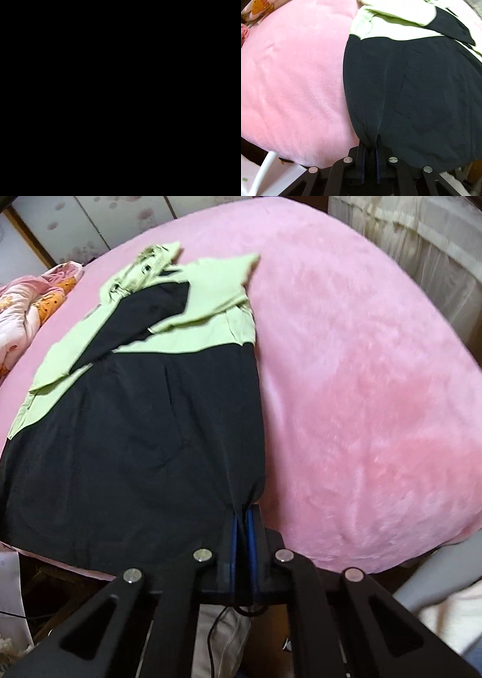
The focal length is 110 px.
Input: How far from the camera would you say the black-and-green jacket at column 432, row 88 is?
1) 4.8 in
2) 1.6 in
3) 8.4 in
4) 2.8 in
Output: 1
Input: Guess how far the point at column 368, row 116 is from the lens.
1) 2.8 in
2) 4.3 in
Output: 2
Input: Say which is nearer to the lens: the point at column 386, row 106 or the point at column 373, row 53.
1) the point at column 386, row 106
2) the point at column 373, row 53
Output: 1
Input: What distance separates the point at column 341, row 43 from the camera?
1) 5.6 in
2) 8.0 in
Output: 2
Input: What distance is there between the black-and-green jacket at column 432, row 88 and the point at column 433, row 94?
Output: 0.3 in.
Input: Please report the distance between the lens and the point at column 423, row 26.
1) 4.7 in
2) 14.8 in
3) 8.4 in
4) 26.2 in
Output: 3
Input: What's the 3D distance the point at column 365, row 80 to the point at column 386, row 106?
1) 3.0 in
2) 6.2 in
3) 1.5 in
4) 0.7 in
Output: 3
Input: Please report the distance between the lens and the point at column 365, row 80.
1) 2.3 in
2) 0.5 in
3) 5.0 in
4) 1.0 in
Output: 3
